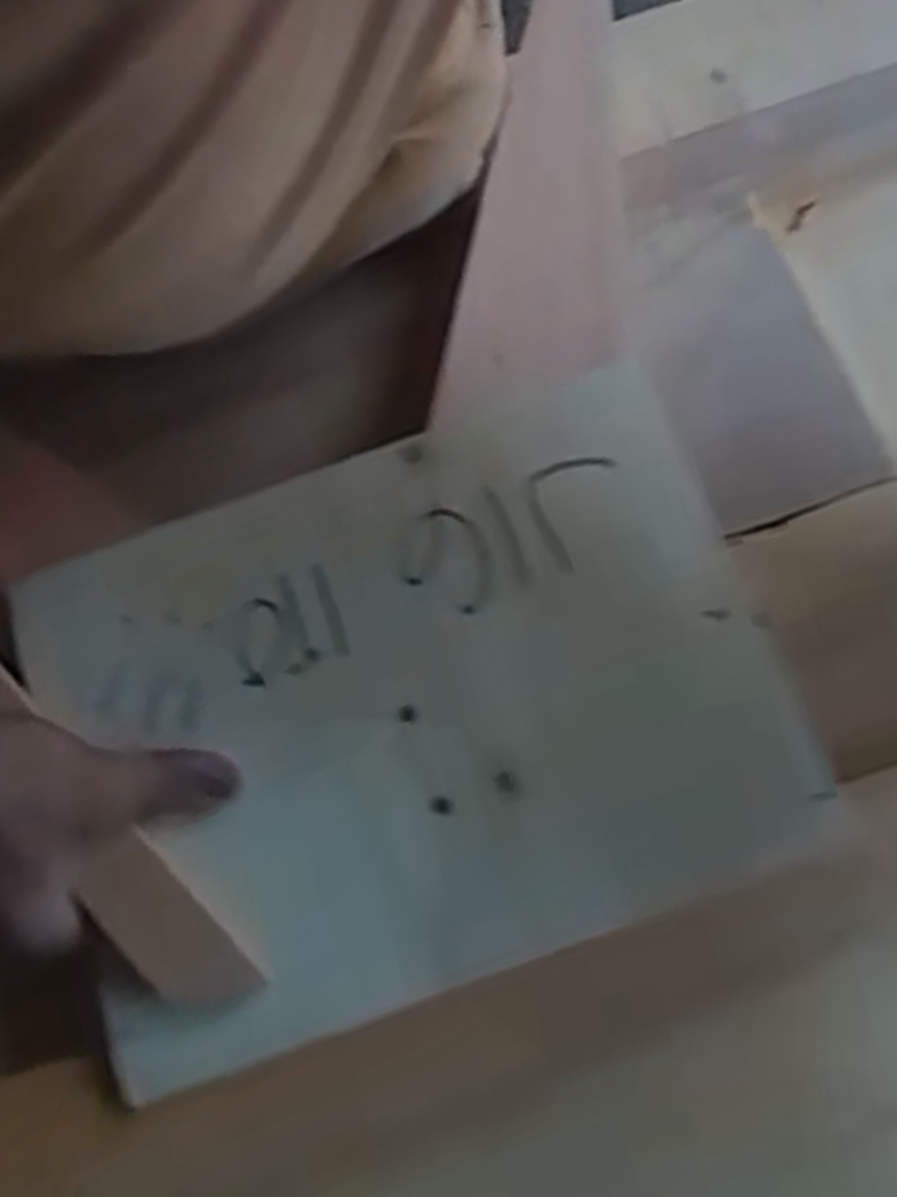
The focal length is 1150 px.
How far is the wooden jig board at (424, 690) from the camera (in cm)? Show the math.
Edges: (101, 1000), (814, 731)
True size ≈ 29.9 cm
Apparent size = √((814 - 101)² + (1000 - 731)²) = 762 px
Depth = focal length · true size / apparent size = 1150 · 29.9 / 762 = 45.1 cm
